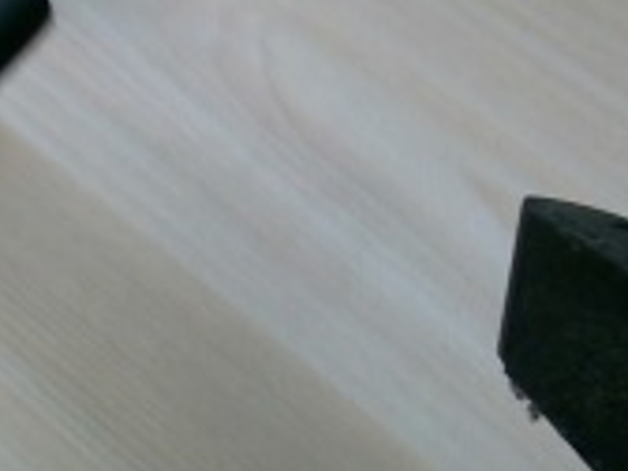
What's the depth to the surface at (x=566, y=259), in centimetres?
9.3 cm

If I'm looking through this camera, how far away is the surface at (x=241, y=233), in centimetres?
22.1 cm

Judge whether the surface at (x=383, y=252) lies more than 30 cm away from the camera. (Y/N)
N

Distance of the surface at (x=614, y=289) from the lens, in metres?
0.087 m

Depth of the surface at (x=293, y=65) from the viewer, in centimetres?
23.9 cm

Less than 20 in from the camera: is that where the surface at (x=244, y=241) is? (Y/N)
Y

